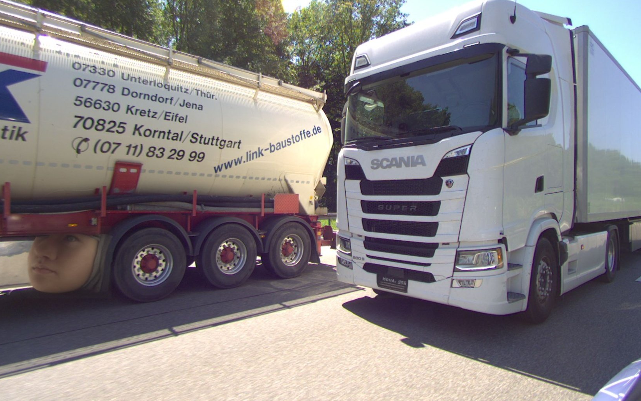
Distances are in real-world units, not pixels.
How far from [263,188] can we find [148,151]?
7.66ft

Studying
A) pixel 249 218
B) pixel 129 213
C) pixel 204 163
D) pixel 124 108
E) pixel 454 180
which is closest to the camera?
pixel 454 180

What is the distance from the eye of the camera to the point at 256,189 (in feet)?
23.6

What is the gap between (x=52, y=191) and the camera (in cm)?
504

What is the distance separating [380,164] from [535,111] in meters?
1.94

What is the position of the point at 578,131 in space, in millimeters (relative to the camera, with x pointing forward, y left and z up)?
(5808, -3754, 967)

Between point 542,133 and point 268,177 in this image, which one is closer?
point 542,133

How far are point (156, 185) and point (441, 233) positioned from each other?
4.13 m

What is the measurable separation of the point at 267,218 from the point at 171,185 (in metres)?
2.10

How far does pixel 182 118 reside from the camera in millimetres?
5801

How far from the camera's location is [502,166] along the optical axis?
14.1 ft

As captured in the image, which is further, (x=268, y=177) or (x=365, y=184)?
(x=268, y=177)

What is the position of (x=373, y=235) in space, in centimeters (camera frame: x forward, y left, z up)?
(561, -75, -48)

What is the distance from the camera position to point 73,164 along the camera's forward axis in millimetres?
4921

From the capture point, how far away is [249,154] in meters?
6.72

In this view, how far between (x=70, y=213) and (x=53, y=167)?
24.2 inches

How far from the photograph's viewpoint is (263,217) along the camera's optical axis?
753cm

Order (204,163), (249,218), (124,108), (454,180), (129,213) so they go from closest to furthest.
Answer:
(454,180) → (124,108) → (129,213) → (204,163) → (249,218)

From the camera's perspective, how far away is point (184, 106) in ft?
19.2

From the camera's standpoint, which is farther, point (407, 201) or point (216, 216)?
point (216, 216)

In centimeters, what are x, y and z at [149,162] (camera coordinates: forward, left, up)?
(560, 253, 55)

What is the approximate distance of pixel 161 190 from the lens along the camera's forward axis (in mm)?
5870

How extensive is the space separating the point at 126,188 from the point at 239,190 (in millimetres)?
1944
